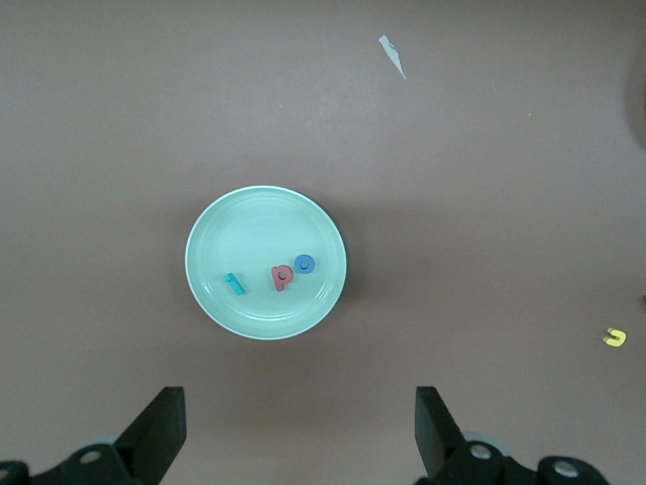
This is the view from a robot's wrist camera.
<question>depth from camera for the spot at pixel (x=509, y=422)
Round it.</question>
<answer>23 inches</answer>
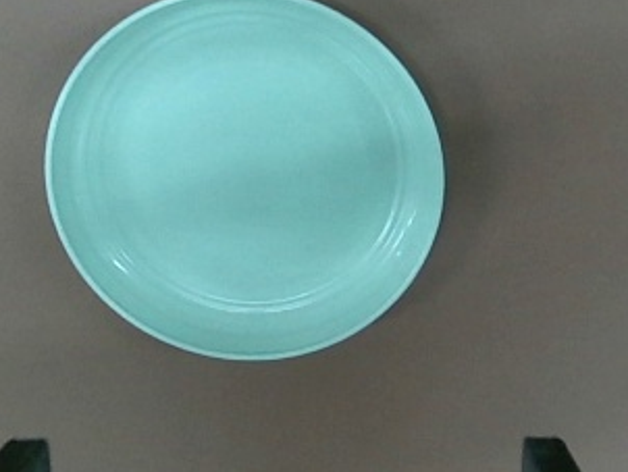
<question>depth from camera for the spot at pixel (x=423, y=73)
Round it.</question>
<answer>16 inches</answer>
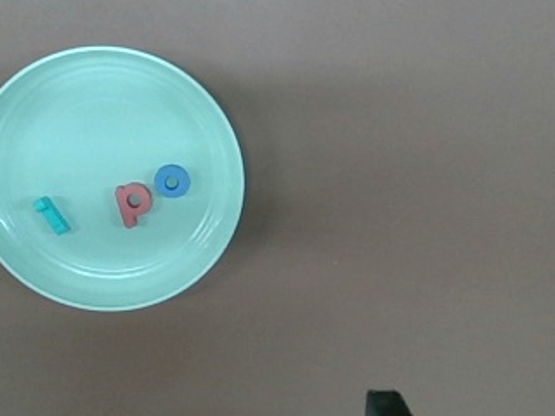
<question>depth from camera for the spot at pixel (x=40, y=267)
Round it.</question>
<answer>20 inches</answer>
